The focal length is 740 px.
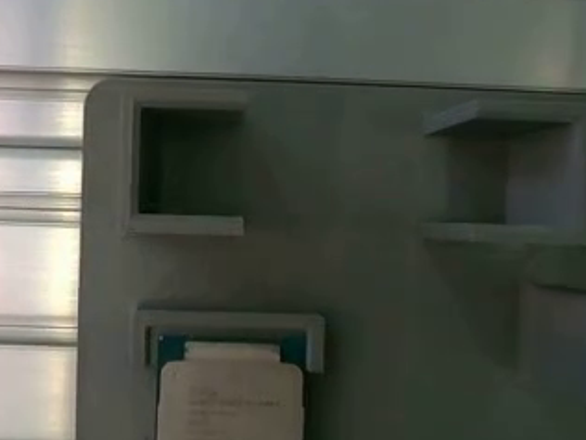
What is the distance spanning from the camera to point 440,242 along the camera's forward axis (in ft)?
0.791

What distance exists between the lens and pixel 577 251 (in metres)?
0.249

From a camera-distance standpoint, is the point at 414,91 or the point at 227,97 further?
the point at 414,91

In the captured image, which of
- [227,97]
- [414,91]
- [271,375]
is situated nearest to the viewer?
[227,97]

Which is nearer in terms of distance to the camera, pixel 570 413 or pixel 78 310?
pixel 78 310

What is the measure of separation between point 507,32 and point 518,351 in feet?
0.340

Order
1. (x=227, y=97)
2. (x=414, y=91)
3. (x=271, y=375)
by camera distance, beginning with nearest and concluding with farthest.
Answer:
(x=227, y=97) → (x=271, y=375) → (x=414, y=91)

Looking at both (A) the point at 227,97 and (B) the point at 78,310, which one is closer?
(A) the point at 227,97

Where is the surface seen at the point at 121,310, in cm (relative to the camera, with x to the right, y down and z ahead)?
(-5.4, 2.8, 22.5)

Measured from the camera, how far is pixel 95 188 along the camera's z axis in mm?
224

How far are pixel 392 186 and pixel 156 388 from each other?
97 mm

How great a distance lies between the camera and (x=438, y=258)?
9.50 inches

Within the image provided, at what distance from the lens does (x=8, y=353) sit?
22.6cm

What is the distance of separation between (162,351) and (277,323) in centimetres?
3.5

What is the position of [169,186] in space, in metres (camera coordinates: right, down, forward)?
(-0.039, -0.010, 0.227)

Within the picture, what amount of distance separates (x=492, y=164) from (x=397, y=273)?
0.151 ft

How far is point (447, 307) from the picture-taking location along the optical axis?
0.242 m

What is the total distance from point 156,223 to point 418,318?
9.6 cm

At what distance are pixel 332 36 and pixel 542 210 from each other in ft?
0.274

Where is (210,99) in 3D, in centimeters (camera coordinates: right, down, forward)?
(-2.2, -3.2, 19.2)

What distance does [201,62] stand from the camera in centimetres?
23.4

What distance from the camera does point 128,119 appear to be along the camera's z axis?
188 millimetres

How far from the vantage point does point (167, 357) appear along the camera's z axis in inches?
8.49
